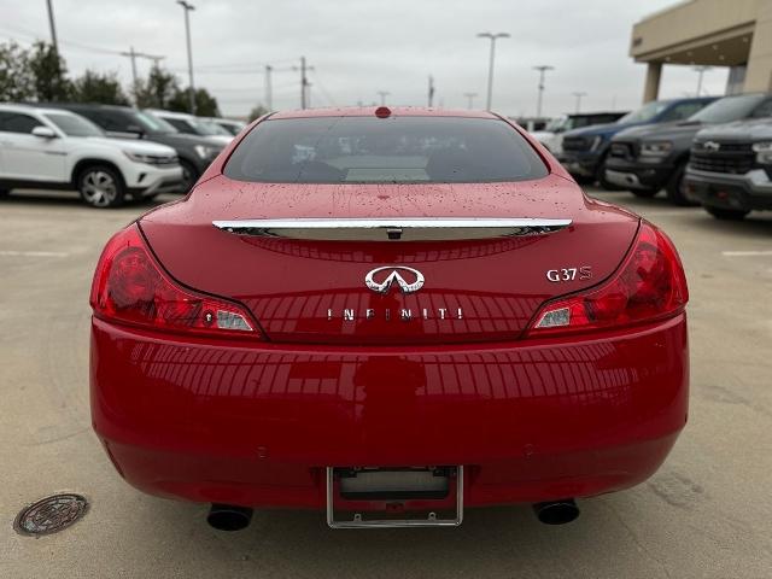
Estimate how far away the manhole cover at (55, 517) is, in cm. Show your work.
Endpoints: (14, 530), (88, 500)
True size ≈ 28.3 cm
Size in the image = √((88 - 14)² + (530 - 500)²) = 80 px
Focal length ≈ 630 px
Depth = focal length · true size / size in the image = 630 · 28.3 / 80 = 222.9 cm
